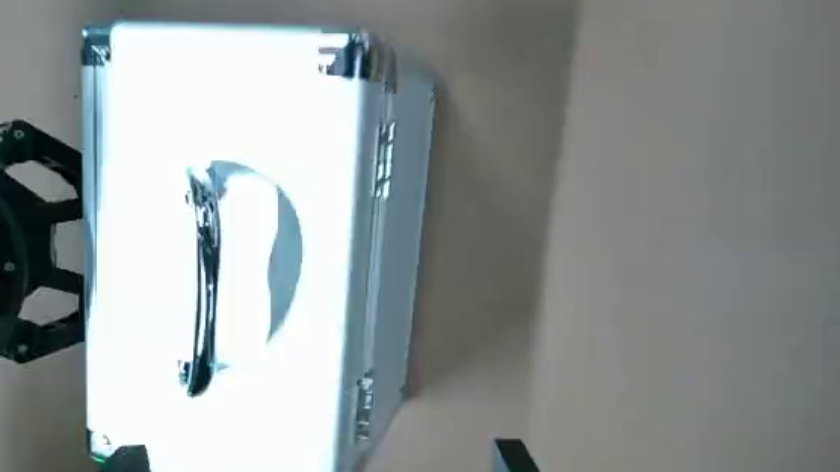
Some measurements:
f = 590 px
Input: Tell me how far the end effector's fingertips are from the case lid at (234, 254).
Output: 6 in
